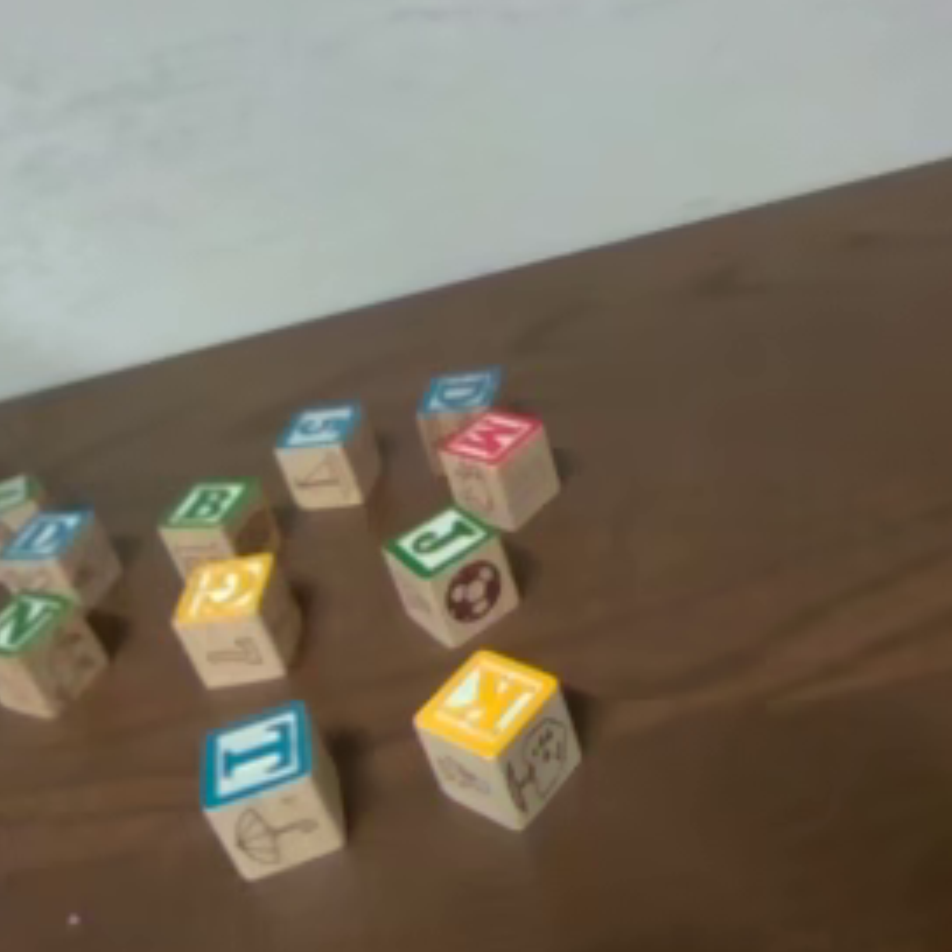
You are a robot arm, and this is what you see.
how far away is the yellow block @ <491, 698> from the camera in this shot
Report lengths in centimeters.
30.1 cm.
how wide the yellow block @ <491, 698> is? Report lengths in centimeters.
2.8 cm.
